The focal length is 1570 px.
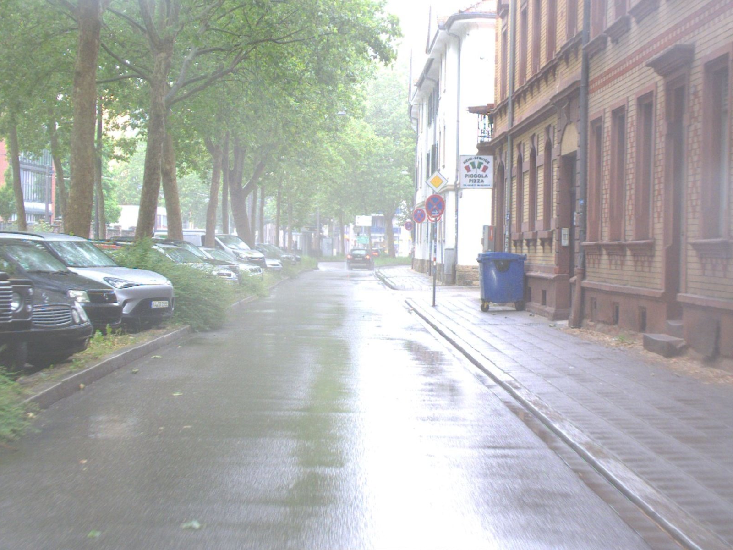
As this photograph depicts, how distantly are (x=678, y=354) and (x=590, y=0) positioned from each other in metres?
10.3

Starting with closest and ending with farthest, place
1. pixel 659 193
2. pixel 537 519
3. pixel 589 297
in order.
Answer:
pixel 537 519 < pixel 659 193 < pixel 589 297

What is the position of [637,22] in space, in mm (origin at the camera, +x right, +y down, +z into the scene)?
(4070, -3764, 23542)

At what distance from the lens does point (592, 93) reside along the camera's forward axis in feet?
91.4

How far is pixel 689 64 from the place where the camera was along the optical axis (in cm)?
1964

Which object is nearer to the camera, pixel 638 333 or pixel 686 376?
pixel 686 376

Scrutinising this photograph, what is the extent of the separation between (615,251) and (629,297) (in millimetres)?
1418

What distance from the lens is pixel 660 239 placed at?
22.7m

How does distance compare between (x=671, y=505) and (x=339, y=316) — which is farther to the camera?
(x=339, y=316)

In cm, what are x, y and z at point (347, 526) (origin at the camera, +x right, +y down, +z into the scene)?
(-11, 139, 875)

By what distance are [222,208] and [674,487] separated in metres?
50.2

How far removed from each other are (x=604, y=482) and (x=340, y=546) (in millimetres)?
2798

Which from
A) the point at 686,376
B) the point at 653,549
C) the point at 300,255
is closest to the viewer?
the point at 653,549

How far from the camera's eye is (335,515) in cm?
908

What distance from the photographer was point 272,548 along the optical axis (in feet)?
26.7

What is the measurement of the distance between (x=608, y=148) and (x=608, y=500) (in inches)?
694

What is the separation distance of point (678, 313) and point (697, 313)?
0.38 metres

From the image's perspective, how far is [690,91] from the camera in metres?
20.5

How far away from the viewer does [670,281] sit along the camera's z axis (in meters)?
21.3

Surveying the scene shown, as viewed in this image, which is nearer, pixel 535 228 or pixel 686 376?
pixel 686 376

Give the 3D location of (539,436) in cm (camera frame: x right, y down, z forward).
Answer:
(143, 133, 1302)

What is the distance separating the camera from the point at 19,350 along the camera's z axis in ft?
46.9

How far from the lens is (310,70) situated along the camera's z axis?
48.2 meters
